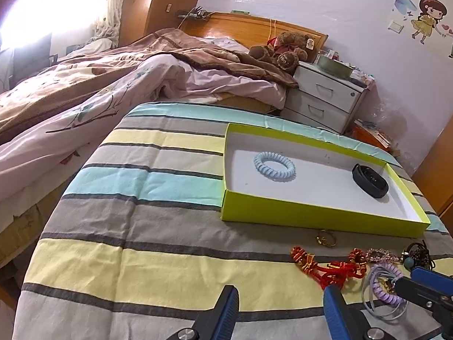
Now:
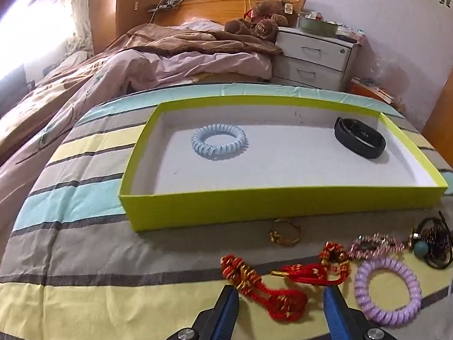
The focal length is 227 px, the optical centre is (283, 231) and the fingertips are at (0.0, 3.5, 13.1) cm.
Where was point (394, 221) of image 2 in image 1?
[391, 243]
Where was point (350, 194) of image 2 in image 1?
[369, 220]
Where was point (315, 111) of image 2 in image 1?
[340, 156]
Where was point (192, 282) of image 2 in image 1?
[271, 261]
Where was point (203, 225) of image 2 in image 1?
[273, 225]
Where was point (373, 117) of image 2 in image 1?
[380, 166]
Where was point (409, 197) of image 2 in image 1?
[401, 228]
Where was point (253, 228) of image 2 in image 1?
[305, 232]
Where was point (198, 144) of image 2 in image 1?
[262, 166]
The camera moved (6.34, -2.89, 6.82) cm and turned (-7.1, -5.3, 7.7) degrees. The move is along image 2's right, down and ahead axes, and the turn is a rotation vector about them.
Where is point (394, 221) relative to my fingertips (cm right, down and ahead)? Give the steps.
Match in image 1: (391, 243)
Lens distortion: too large to triangulate
Estimated depth ≈ 18.3 cm
Right of the camera ≈ 9.9 cm
Down from the camera ≈ -0.9 cm
From the fingertips = (right, down, depth) - fingertips = (9.9, -0.9, 18.3) - (0.0, 3.5, 13.1) = (9.9, -4.4, 5.2) cm
Would the fingertips close on that exact spot? no
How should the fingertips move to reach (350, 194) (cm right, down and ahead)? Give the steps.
Match in image 1: (369, 220)
Lens distortion: too large to triangulate
Estimated depth ≈ 15.5 cm
Right of the camera ≈ 4.8 cm
Down from the camera ≈ -2.6 cm
From the fingertips = (right, down, depth) - fingertips = (4.8, -2.6, 15.5) - (0.0, 3.5, 13.1) = (4.8, -6.1, 2.4) cm
Would the fingertips close on that exact spot? no
